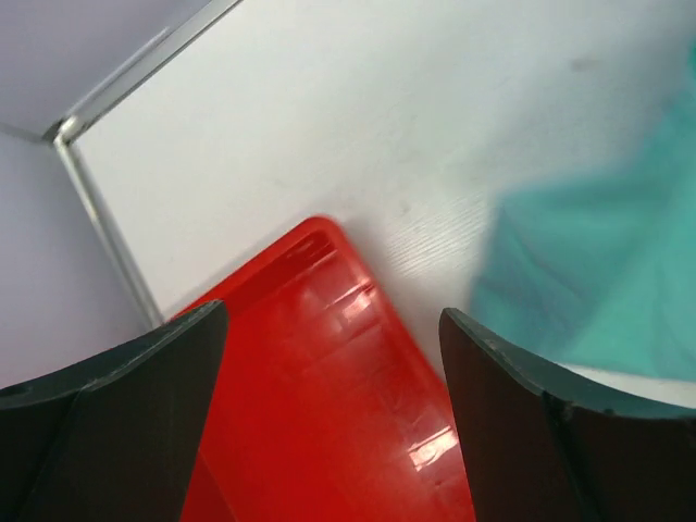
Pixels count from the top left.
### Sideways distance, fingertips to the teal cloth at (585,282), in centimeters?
From here, 20.9 centimeters right.

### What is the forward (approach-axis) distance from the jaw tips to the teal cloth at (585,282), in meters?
Roughly 0.142 meters.

